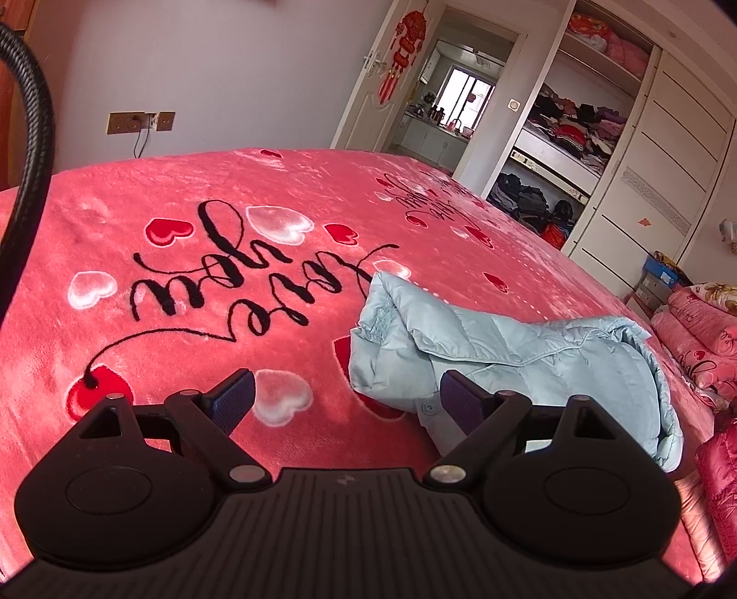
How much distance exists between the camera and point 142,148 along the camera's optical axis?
48.80 inches

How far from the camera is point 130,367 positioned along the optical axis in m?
0.204

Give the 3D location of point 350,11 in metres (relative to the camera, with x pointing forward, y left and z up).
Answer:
(1.637, 0.006, 1.780)

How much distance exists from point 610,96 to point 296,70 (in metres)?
2.414

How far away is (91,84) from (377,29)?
1.973m

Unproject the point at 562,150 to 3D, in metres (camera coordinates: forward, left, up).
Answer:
(2.050, -1.577, 1.056)

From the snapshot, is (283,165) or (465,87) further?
(465,87)

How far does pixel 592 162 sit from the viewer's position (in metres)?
1.957

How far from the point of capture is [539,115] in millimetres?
2066

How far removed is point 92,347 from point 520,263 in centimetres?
89.0

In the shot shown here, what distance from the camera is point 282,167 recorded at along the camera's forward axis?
0.667 meters

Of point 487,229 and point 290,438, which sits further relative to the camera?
point 487,229

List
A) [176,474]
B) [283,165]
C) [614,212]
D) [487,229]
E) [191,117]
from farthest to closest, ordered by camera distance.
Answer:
[614,212] → [191,117] → [487,229] → [283,165] → [176,474]

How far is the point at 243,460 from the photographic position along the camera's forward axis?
6.5cm

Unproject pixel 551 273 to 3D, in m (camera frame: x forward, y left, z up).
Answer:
(0.909, -0.605, 0.055)

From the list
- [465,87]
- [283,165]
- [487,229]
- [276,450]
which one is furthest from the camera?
[465,87]

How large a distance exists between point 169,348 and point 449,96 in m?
4.397

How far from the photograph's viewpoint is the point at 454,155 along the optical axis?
375.4 cm

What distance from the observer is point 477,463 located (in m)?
0.063

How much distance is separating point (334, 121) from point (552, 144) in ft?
5.413

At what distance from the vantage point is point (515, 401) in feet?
0.295

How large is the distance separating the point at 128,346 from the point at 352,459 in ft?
0.608
